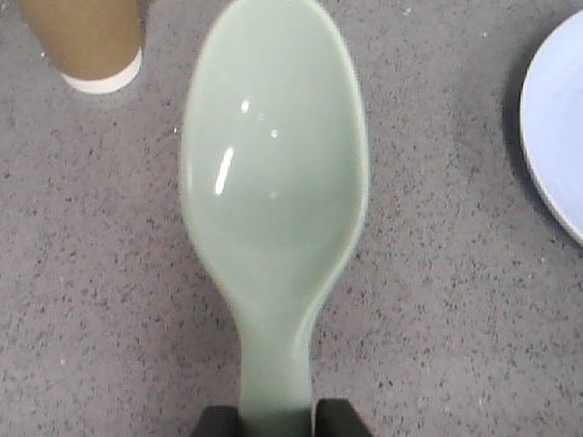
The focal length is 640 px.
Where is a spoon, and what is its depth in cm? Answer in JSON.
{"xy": [275, 146], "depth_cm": 15.4}
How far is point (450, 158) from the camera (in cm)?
43.0
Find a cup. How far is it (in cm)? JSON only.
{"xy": [93, 38], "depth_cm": 38.8}
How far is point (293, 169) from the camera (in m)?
0.151
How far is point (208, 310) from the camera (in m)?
0.391
